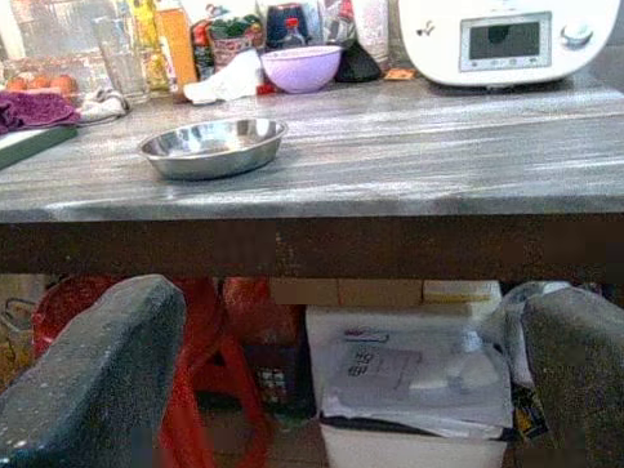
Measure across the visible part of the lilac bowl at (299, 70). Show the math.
True size ≈ 12.5 cm
Opposite edges: (265, 72), (337, 68)
Size in pixels = √((337 − 265)² + (72 − 68)²) = 72 px
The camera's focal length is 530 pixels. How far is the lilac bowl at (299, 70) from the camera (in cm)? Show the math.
Depth = focal length × true size / size in pixels = 530 × 12.5 / 72 = 92.0 cm
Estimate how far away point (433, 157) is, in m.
0.52
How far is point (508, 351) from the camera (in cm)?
95.5
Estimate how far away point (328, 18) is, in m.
0.99
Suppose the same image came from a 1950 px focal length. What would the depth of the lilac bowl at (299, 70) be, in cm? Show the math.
Depth = focal length × true size / size in pixels = 1950 × 12.5 / 72 = 338.5 cm
